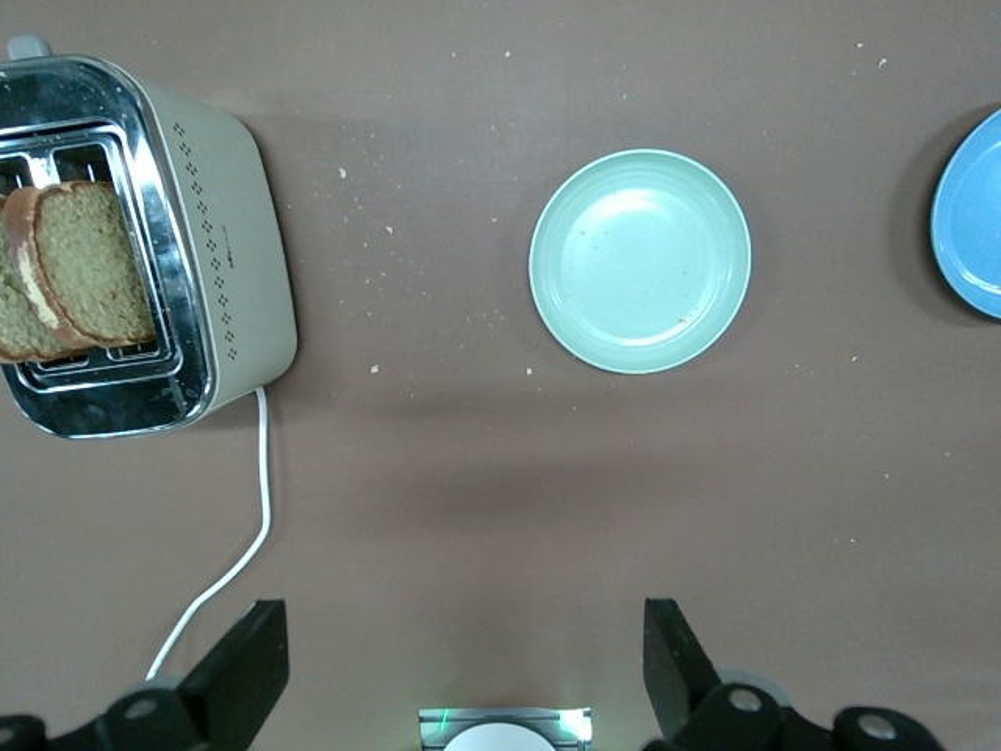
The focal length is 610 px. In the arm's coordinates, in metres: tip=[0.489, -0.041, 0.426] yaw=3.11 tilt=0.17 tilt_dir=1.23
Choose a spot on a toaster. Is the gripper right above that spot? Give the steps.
Toaster: pixel (182, 165)
Where the gripper would land: (518, 334)
Gap right in the image ≈ -0.222 m
Gap up in the image ≈ 0.146 m
Image right, in the arm's axes = (cos(yaw), sin(yaw)) = (cos(3.11), sin(3.11)) = (-1.000, 0.032)
Image up, in the arm's axes = (-sin(yaw), cos(yaw)) = (-0.032, -1.000)
Move = gap right × image right + gap up × image up = -0.222 × (-1.000, 0.032) + 0.146 × (-0.032, -1.000) = (0.217, -0.153) m
New position = tip + move = (0.489, -0.041) + (0.217, -0.153) = (0.706, -0.194) m
Distance to move = √(0.217² + (-0.153)²) = 0.266 m
Lined up (within 0.02 m)? 0.266 ≥ 0.02, so no
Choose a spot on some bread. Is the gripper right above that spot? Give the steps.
Bread: pixel (68, 235)
Where the gripper would land: (518, 334)
Gap right in the image ≈ -0.272 m
Gap up in the image ≈ 0.100 m
Image right, in the arm's axes = (cos(yaw), sin(yaw)) = (cos(3.11), sin(3.11)) = (-1.000, 0.032)
Image up, in the arm's axes = (-sin(yaw), cos(yaw)) = (-0.032, -1.000)
Move = gap right × image right + gap up × image up = -0.272 × (-1.000, 0.032) + 0.100 × (-0.032, -1.000) = (0.269, -0.109) m
New position = tip + move = (0.489, -0.041) + (0.269, -0.109) = (0.758, -0.150) m
Distance to move = √(0.269² + (-0.109)²) = 0.290 m
Lined up (within 0.02 m)? 0.290 ≥ 0.02, so no
